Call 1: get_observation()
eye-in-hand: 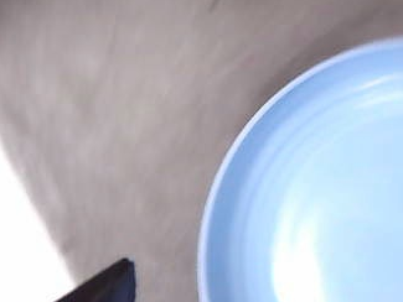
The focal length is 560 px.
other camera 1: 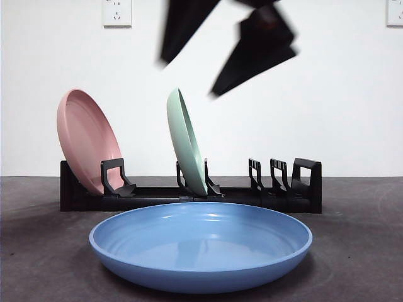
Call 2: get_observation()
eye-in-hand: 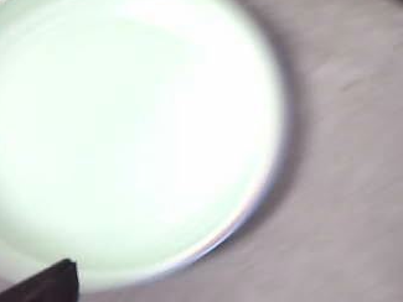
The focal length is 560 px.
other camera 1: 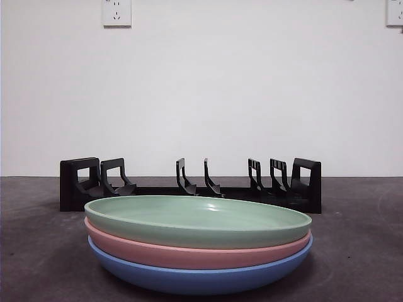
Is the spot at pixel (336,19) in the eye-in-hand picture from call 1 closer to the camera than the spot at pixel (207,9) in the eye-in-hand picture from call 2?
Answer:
Yes
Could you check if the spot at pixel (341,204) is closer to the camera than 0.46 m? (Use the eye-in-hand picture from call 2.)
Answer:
Yes
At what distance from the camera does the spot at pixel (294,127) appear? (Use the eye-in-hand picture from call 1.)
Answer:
Around 0.276 m
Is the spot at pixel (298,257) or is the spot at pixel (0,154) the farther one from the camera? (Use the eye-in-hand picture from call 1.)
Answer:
The spot at pixel (0,154)
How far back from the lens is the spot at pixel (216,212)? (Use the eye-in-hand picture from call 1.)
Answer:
Around 0.270 m
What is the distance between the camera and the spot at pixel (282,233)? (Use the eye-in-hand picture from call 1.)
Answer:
Around 0.275 m
